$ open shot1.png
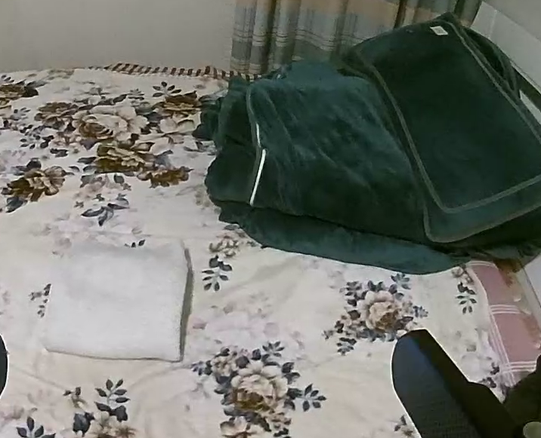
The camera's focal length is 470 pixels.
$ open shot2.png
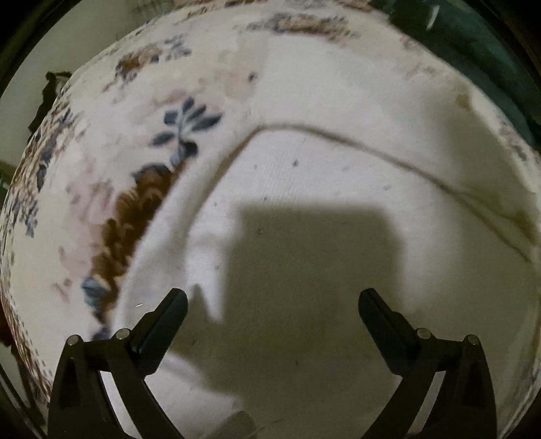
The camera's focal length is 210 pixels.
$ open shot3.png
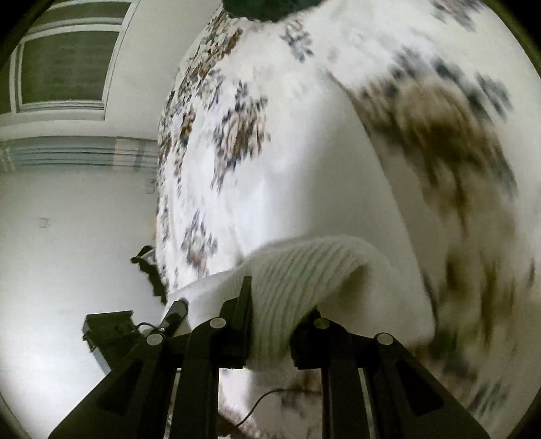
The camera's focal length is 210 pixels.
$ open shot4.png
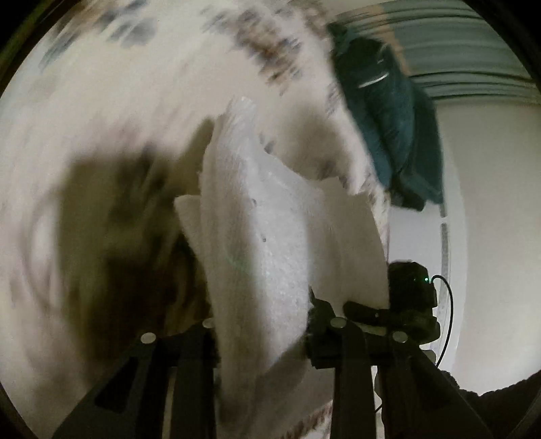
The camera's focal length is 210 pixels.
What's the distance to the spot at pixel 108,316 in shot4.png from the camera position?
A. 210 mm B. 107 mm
B
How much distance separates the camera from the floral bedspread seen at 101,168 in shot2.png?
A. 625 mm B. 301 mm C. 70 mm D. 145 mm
D
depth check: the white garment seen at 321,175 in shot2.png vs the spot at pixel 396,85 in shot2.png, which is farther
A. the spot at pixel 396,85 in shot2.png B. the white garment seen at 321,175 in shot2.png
A
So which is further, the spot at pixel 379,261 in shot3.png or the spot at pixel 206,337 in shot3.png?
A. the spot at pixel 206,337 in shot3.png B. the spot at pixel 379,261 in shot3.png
B
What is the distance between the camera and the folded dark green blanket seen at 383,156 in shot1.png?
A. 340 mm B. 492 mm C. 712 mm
C
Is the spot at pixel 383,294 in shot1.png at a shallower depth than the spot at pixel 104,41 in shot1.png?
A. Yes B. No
A
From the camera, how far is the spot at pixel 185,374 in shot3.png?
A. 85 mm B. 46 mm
B
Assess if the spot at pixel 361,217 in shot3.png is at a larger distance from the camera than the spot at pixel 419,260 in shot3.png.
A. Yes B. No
A
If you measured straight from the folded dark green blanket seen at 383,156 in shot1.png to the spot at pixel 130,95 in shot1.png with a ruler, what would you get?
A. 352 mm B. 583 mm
B
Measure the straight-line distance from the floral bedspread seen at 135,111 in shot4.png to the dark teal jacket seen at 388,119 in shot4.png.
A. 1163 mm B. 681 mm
B
